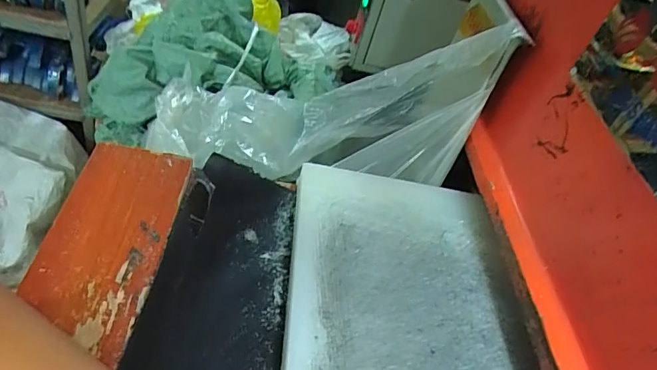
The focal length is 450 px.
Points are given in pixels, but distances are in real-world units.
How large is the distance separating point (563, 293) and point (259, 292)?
0.29m

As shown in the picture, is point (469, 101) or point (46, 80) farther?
point (46, 80)

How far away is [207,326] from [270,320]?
6.2cm

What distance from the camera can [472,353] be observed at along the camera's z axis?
0.44 metres

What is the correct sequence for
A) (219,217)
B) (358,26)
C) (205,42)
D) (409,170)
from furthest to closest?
(358,26) → (205,42) → (409,170) → (219,217)

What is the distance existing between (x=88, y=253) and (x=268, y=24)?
0.77 m

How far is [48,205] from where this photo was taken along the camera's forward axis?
114.7 cm

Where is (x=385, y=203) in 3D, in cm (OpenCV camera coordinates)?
(7.0, 2.2, 55.3)

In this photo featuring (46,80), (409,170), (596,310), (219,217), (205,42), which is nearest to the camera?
(596,310)

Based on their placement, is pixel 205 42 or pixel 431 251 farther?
pixel 205 42

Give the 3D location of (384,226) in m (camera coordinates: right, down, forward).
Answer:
(0.065, 0.048, 0.526)

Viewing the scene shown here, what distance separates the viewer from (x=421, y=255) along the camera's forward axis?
1.687ft

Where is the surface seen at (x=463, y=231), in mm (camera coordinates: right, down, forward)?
(166, 57, 557)

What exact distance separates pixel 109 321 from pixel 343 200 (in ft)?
0.90

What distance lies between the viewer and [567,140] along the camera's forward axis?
44.8cm

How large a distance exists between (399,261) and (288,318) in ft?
0.48

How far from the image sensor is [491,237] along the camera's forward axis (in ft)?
1.71

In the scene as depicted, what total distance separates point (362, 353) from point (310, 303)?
0.223ft

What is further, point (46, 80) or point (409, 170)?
point (46, 80)

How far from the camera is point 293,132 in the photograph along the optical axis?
0.77 metres

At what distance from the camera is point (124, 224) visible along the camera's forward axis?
1.524ft

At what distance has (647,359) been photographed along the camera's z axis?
324mm

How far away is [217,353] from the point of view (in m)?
0.42
